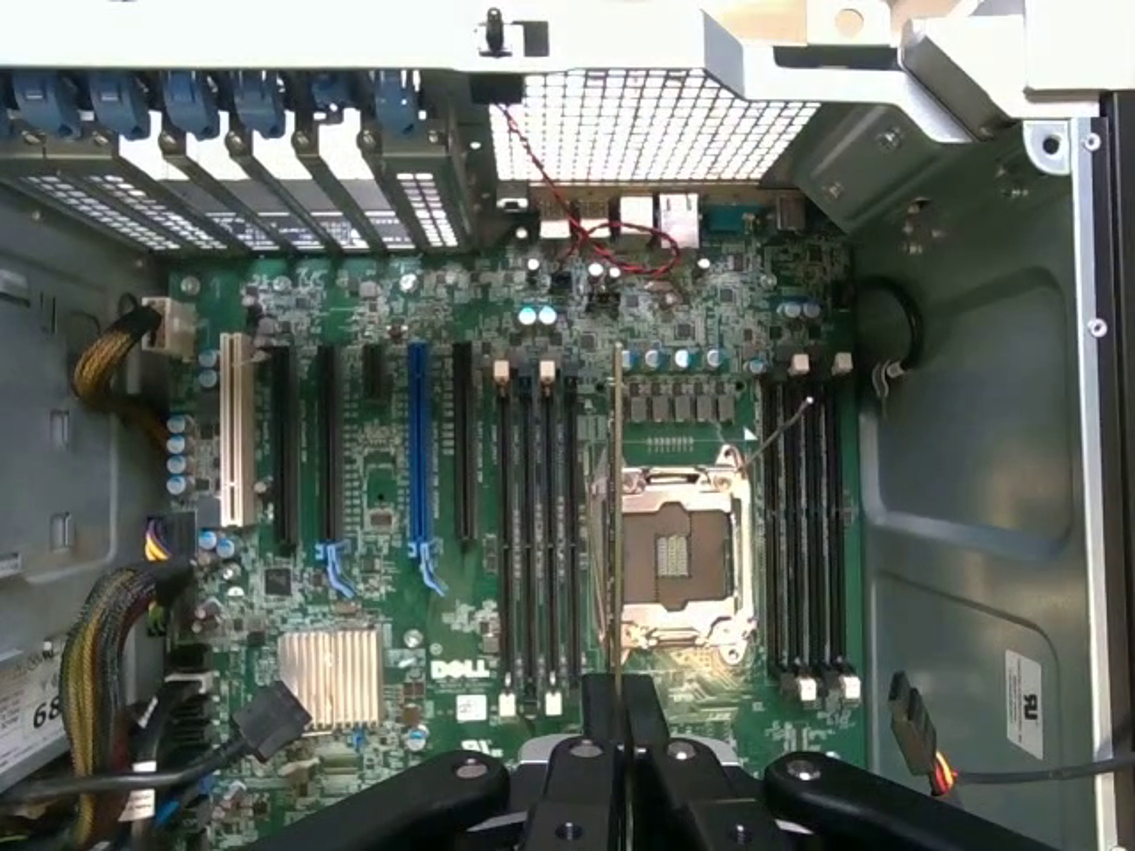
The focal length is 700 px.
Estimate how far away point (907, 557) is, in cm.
29.8
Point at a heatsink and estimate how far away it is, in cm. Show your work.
Position in the image: (328, 665)
Endpoints: (328, 632), (332, 729)
Size in the image = √((332 − 328)² + (729 − 632)²) = 97 px
Real size ≈ 4.5 cm
Depth = focal length × real size ÷ size in the image = 700 × 4.5 ÷ 97 = 32.5 cm
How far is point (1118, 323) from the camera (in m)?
0.185
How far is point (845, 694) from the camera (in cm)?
31.4
